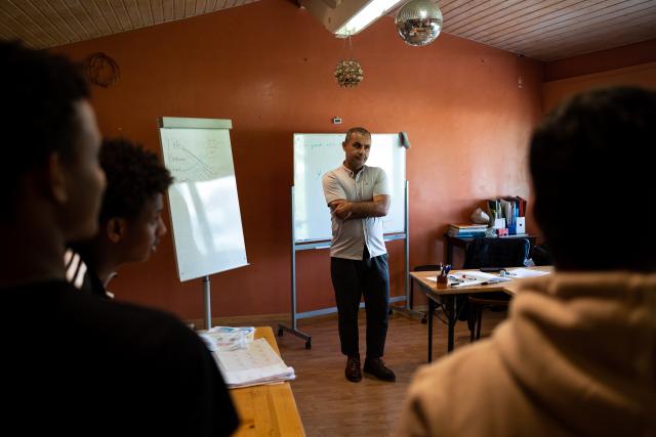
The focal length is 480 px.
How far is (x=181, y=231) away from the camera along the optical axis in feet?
10.6

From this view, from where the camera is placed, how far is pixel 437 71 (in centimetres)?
501

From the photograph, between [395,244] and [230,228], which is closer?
[230,228]

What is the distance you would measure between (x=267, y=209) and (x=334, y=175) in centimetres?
132

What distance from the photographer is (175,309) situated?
168 inches

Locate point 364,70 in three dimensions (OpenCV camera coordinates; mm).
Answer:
(360, -1469, 4734)

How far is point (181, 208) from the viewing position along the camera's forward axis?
3.23 metres

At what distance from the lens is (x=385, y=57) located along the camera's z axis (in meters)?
4.80

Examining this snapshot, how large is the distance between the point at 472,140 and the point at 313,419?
354 cm

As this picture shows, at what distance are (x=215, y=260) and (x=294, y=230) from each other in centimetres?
100

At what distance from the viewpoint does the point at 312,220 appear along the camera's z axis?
172 inches

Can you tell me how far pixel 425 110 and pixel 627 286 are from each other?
4.75m

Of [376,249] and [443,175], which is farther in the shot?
[443,175]

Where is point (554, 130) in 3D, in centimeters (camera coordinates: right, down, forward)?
(24, -10, 52)

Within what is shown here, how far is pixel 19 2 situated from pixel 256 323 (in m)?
3.05

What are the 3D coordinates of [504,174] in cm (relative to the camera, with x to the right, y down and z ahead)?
(199, -50, 540)

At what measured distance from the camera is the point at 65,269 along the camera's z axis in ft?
1.82

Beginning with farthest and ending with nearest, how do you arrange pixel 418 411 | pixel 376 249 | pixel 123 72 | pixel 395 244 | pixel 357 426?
pixel 395 244
pixel 123 72
pixel 376 249
pixel 357 426
pixel 418 411

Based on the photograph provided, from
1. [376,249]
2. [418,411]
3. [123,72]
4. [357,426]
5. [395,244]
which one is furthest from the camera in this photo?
[395,244]

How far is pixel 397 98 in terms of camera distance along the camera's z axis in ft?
16.0

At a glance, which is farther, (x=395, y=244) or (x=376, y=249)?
(x=395, y=244)

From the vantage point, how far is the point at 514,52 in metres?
5.31

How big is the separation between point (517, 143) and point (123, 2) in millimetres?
4213
